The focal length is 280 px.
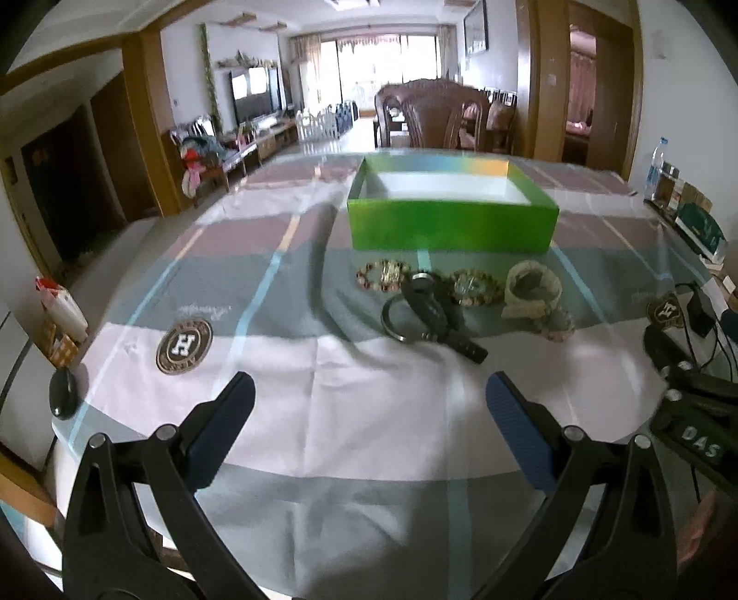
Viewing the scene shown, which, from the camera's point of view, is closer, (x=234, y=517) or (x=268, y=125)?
(x=234, y=517)

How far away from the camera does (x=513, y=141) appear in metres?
2.112

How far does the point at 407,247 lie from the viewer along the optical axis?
361mm

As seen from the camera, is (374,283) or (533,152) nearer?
(374,283)

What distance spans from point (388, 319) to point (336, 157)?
616 mm

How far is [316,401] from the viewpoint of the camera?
219 mm

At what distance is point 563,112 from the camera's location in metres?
1.507

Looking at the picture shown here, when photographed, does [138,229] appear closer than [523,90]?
No

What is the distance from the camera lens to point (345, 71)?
14.581 feet

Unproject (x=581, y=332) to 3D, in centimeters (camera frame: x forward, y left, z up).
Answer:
(24.3, -23.0, -4.3)

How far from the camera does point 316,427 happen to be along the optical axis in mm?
201

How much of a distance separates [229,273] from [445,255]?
0.291m

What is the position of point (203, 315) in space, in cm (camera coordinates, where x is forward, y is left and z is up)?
(30.2, 20.1, -2.8)

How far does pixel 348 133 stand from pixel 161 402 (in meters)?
5.275

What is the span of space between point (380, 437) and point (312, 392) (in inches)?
2.70

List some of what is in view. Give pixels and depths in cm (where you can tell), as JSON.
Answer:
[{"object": "beaded bracelet", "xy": [383, 276]}, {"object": "cream-strapped watch", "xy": [531, 293]}, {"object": "pale pink bead bracelet", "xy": [558, 326]}, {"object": "open green box", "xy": [452, 226], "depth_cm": 33.4}, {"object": "checked cloth", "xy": [323, 379], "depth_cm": 23.4}, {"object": "black watch", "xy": [436, 319], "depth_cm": 26.2}]

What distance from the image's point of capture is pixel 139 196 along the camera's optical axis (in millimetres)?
2621

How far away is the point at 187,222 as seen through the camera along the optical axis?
2.414 metres
